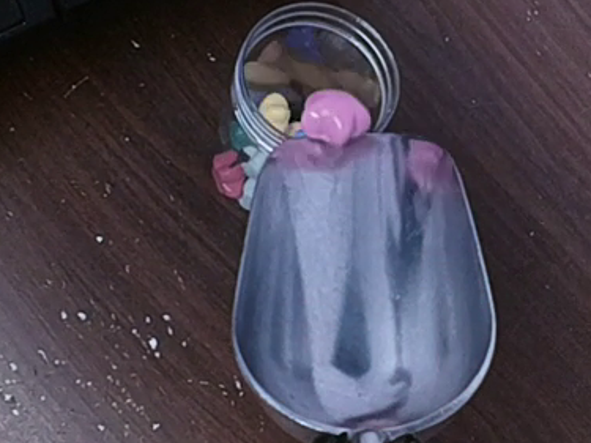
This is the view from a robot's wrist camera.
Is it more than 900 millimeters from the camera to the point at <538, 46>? No
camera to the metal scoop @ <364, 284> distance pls About 128 millimeters
